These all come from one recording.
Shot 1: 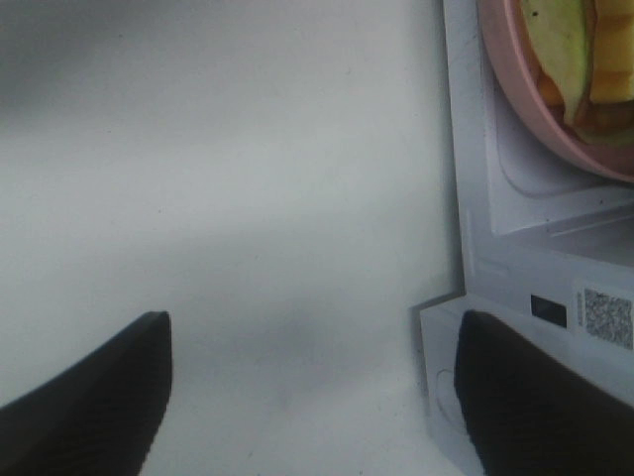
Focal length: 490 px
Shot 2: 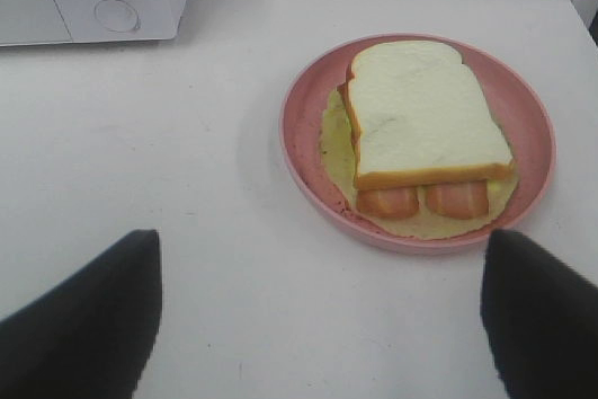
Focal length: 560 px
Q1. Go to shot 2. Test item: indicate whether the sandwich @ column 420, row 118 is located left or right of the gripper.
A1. right

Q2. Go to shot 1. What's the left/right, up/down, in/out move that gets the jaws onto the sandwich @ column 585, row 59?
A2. 5.4 inches right / 2.3 inches up / 6.1 inches forward

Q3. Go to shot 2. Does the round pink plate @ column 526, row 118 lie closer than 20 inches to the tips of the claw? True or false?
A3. true

